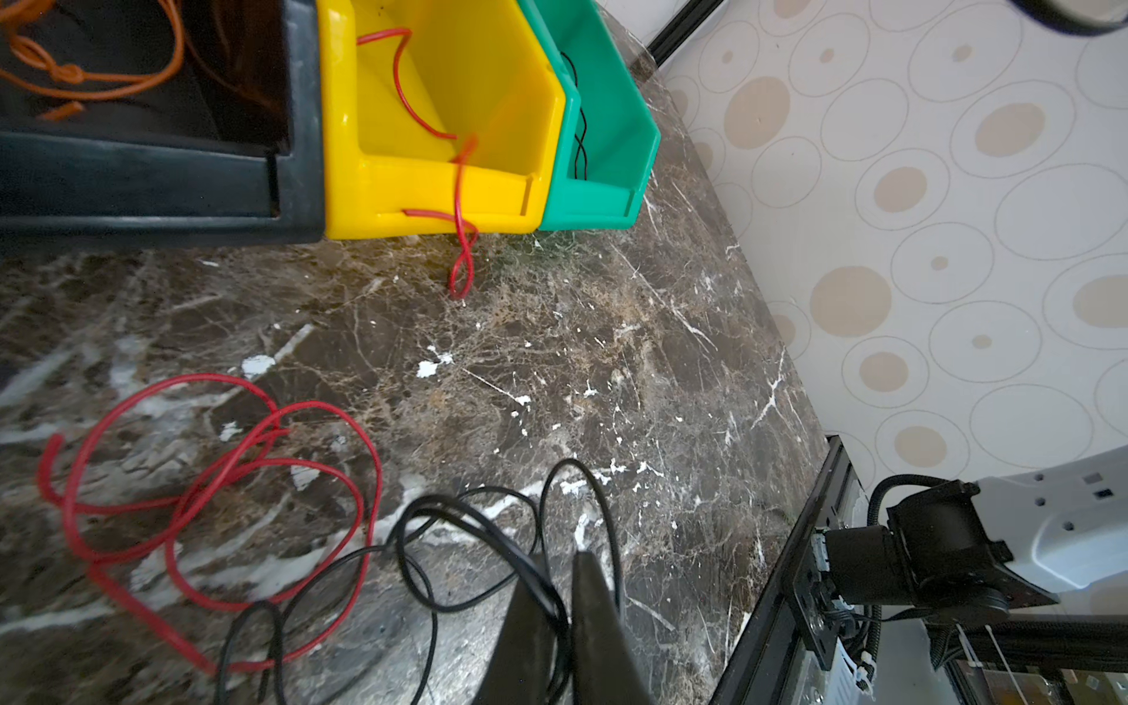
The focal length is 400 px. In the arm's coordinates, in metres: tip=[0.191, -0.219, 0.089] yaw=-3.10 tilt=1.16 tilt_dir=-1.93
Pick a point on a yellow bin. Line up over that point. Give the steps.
Yellow bin: at (479, 81)
Going straight down, the gripper lands at: (406, 591)
Offset right in the image ≈ -0.024 m, after correcting for the viewing angle (in raw pixels, the point is right of the landing spot)
Offset up in the image ≈ 0.234 m
Image right, in the arm's axes = (cos(yaw), sin(yaw)) = (cos(-3.10), sin(-3.10)) = (-0.999, -0.042)
Image up, in the arm's axes = (-sin(yaw), cos(yaw)) = (0.042, -0.999)
Move = offset right * image right + offset up * image up = -0.024 * (-0.999, -0.042) + 0.234 * (0.042, -0.999) = (0.034, -0.233) m
New position = tip + move = (0.191, -0.219) + (0.034, -0.233) = (0.225, -0.452) m
Length of the move = sqrt(0.034^2 + (-0.233)^2) = 0.235 m
Lined up before the move (within 0.02 m)? 0.235 >= 0.02, so no
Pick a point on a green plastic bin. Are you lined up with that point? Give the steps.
Green plastic bin: at (601, 201)
Going straight down, the gripper lands at: (406, 591)
Offset right in the image ≈ 0.077 m
Offset up in the image ≈ 0.223 m
Image right, in the arm's axes = (cos(yaw), sin(yaw)) = (cos(-3.10), sin(-3.10)) = (-0.999, -0.042)
Image up, in the arm's axes = (-sin(yaw), cos(yaw)) = (0.042, -0.999)
Move = offset right * image right + offset up * image up = 0.077 * (-0.999, -0.042) + 0.223 * (0.042, -0.999) = (-0.068, -0.226) m
New position = tip + move = (0.191, -0.219) + (-0.068, -0.226) = (0.123, -0.445) m
Length of the move = sqrt((-0.068)^2 + (-0.226)^2) = 0.236 m
Lined up (within 0.02 m)? 0.236 >= 0.02, so no
